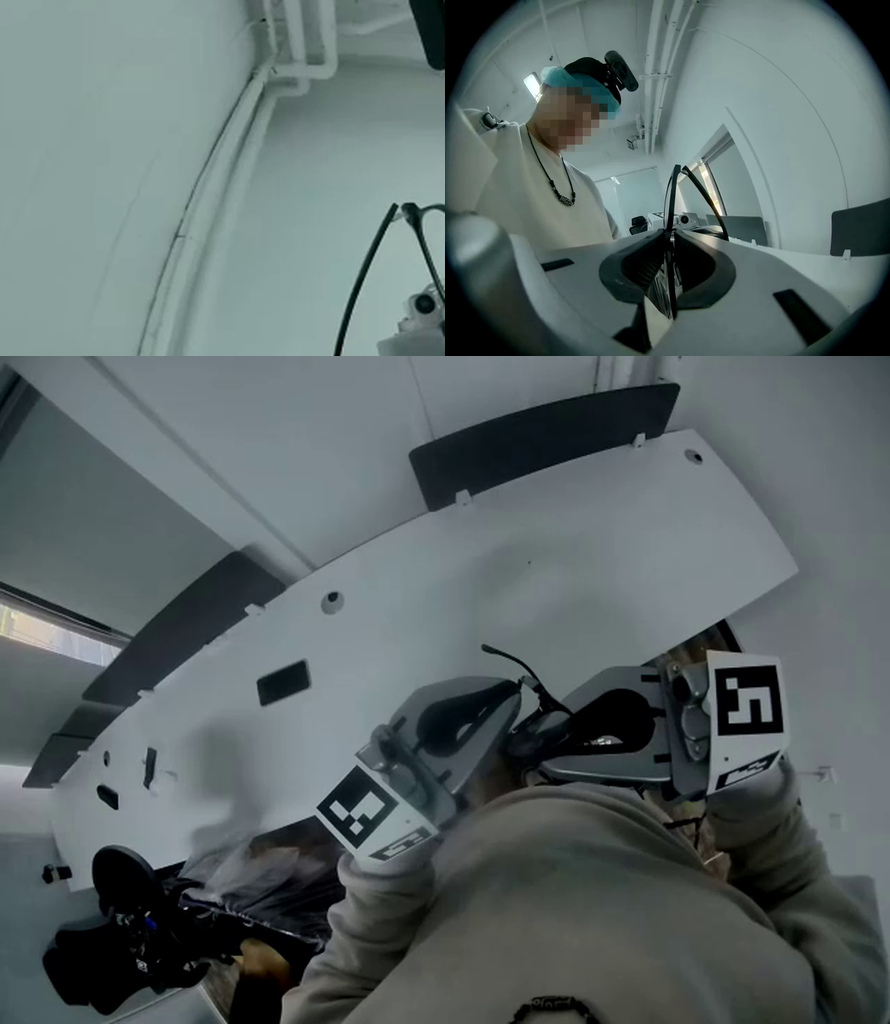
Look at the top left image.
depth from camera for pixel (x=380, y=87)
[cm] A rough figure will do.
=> The depth is 166 centimeters.
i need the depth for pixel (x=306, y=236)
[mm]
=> I'd estimate 1111 millimeters.
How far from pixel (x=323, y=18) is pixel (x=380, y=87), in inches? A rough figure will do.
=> Approximately 28 inches.
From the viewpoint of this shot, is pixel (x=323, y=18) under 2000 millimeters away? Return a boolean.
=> True
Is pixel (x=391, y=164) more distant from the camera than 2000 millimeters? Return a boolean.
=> False
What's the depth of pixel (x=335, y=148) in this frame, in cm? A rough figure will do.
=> Maybe 139 centimeters.
